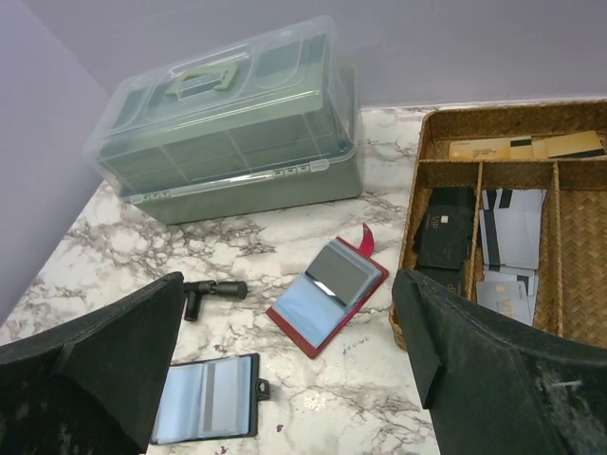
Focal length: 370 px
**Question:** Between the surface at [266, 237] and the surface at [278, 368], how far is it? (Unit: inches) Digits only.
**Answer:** 8.6

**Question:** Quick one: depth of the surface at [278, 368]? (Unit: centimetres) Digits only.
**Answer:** 49.8

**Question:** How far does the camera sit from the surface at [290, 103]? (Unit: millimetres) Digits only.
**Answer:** 458

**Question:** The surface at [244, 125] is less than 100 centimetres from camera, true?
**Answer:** yes

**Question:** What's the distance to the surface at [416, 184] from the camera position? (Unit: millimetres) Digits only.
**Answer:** 524

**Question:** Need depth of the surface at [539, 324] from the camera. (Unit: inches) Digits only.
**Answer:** 16.4

